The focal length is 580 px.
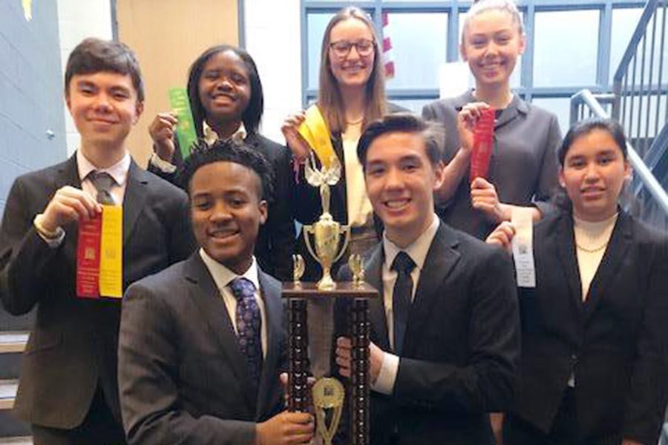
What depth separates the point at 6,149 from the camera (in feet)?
10.4

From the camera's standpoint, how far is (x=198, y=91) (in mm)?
1810

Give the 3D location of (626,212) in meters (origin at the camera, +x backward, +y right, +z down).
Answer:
(-1.60, 0.81, -0.03)

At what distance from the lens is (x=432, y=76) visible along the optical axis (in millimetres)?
5582

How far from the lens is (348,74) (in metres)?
1.85

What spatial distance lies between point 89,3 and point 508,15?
389 cm

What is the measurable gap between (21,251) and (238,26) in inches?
154

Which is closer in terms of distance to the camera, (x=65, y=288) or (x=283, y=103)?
(x=65, y=288)

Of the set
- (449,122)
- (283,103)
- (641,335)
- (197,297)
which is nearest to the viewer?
(197,297)

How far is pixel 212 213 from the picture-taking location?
4.07 ft

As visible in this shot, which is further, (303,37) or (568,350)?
(303,37)

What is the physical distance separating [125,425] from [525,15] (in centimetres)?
535

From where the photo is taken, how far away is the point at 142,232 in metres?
1.40

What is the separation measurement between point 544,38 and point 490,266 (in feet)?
16.2

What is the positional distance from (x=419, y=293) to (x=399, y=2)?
4709 millimetres

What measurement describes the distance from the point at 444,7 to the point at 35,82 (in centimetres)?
357

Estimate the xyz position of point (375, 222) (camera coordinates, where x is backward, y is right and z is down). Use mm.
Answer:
(-1776, 129, -1)

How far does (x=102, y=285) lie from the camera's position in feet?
4.22

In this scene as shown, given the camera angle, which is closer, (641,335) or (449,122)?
(641,335)

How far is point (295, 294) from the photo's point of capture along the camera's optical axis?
112 centimetres

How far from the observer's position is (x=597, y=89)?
5.51 meters

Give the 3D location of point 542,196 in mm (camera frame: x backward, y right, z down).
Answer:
(-1802, 650, -80)

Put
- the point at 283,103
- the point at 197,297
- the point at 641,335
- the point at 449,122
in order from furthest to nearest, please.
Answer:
the point at 283,103 → the point at 449,122 → the point at 641,335 → the point at 197,297
